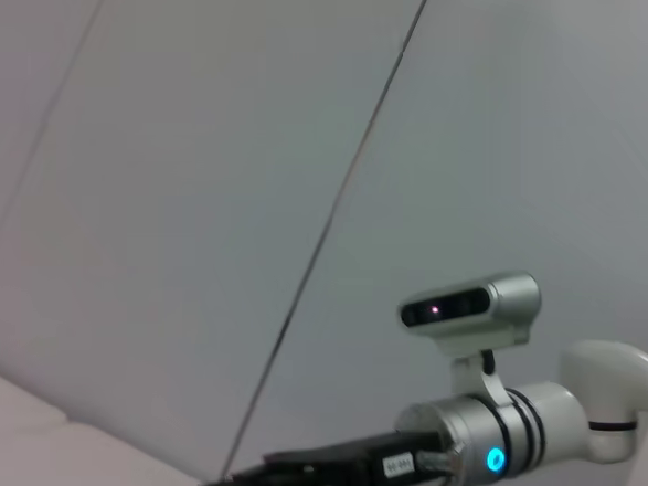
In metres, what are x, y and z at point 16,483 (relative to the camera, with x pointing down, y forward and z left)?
(0.197, 0.555, 0.252)

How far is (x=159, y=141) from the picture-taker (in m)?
0.815

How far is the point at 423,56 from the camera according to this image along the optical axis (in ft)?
2.512

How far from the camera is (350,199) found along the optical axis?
75.6 cm

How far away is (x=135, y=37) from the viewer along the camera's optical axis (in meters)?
0.844

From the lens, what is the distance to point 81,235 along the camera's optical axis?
2.679 feet

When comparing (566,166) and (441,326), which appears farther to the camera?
(566,166)

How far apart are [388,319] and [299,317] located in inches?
3.88

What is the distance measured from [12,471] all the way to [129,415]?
0.201m

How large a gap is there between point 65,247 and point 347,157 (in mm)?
358

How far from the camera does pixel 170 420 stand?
76.2cm

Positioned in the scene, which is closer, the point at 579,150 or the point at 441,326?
the point at 441,326

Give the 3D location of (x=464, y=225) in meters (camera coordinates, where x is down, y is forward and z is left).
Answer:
(-0.018, 0.726, -0.151)

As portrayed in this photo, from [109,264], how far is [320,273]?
0.257m

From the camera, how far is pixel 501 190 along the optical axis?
72.4cm

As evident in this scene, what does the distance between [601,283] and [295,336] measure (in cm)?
32.6

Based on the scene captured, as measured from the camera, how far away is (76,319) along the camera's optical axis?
2.630 ft

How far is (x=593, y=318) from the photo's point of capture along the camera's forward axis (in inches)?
27.10

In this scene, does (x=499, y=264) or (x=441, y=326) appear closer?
(x=441, y=326)

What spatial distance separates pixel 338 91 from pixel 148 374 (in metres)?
0.394

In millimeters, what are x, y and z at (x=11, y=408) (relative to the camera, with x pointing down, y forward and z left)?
(175, 716, 330)
